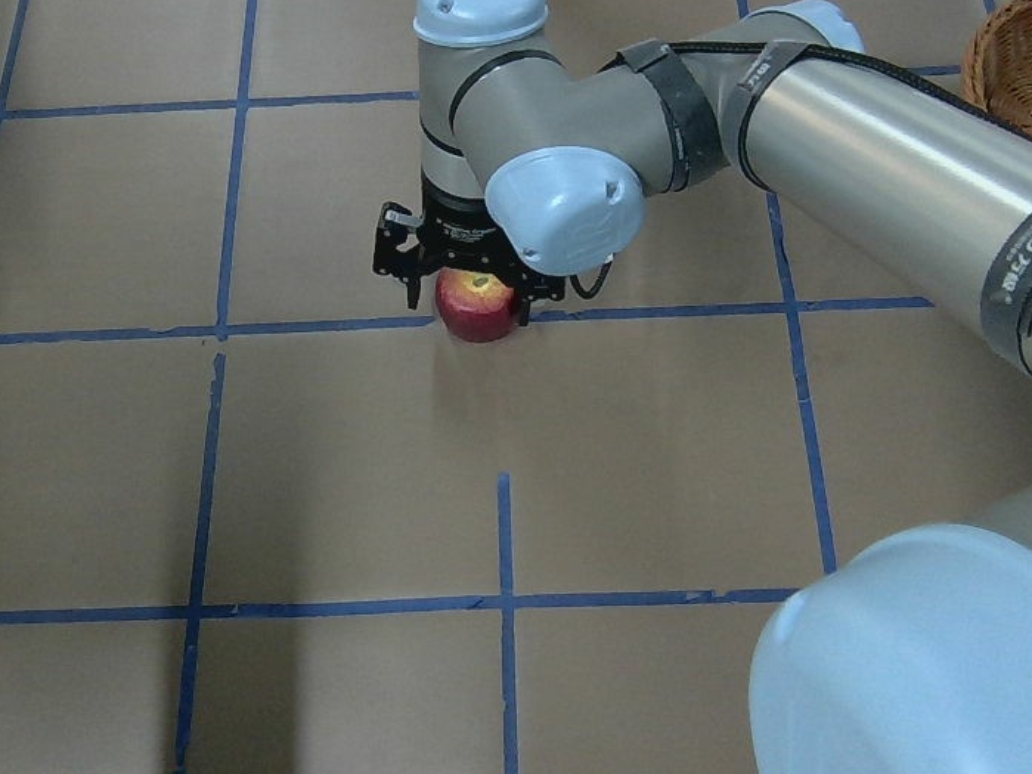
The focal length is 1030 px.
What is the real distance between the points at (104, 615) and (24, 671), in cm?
6.9
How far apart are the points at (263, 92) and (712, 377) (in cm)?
50.5
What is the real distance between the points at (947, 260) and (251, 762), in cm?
59.5
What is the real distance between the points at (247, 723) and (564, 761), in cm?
23.4
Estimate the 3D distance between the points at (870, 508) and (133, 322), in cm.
63.1
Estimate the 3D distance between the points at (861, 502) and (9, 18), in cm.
93.2
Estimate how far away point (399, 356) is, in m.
0.872
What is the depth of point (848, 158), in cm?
45.9
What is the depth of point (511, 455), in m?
0.832
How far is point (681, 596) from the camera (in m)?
0.779
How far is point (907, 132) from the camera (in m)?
0.441
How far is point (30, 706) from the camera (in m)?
0.773
